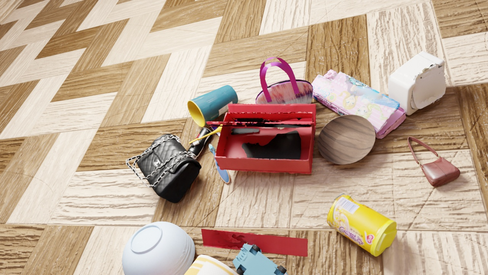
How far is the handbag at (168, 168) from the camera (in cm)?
83.5
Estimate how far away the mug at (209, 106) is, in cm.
93.3
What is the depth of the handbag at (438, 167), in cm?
66.9
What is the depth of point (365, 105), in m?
0.766
